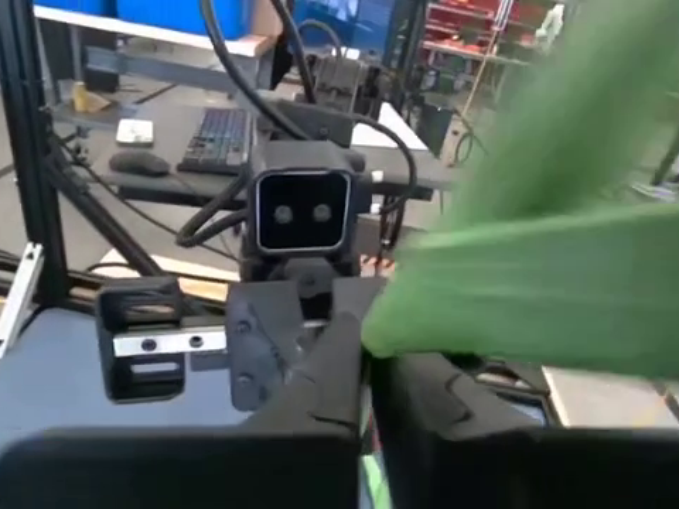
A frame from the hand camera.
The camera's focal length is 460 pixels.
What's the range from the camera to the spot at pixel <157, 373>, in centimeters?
I'd say 20.6 centimeters.

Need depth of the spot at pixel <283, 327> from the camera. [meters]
Approximately 0.199 meters.

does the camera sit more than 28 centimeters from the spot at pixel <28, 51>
Yes

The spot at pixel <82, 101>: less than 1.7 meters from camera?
No

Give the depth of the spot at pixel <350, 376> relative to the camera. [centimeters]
About 7.2 centimeters.

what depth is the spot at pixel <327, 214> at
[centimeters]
Maybe 22.2 centimeters.

